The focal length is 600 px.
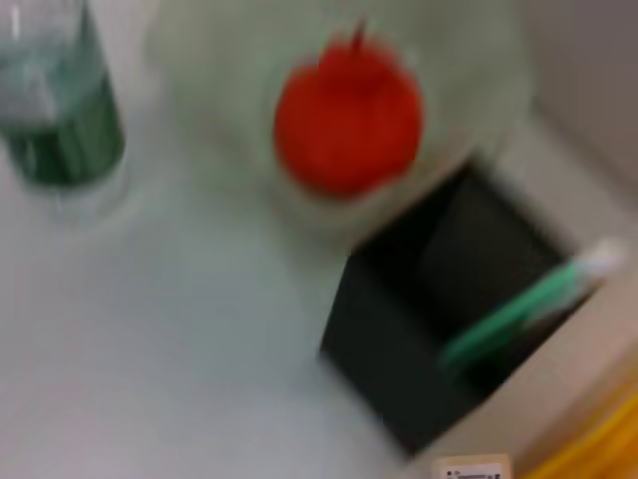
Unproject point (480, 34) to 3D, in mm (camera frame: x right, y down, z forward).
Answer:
(95, -126, 372)

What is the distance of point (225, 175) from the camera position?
35.6 cm

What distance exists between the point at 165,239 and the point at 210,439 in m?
0.110

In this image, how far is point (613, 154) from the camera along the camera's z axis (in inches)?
15.32

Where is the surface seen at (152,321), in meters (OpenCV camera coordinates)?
(-0.089, 0.042, 0.313)

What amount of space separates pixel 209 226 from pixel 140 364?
8.4 cm

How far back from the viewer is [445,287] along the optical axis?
0.313 metres

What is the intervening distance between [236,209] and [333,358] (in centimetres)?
10.4

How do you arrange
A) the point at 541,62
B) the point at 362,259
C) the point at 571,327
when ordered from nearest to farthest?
the point at 362,259 → the point at 571,327 → the point at 541,62

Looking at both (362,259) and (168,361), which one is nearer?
(362,259)

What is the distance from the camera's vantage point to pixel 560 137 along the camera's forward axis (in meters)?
0.393

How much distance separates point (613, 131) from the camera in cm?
38.7

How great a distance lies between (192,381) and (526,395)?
16.9 cm

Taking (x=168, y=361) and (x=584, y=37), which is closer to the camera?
(x=168, y=361)

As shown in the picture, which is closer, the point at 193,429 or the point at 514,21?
the point at 193,429

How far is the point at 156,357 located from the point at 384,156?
6.18 inches

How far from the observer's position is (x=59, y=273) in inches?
12.57

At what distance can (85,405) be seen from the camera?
0.954 feet

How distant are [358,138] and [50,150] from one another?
0.150 m

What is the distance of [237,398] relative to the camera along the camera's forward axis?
0.982 ft

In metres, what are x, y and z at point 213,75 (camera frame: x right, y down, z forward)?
(-0.065, -0.096, 0.352)

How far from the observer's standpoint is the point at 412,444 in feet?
0.923

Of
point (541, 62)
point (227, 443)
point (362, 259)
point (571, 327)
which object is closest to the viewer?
point (362, 259)
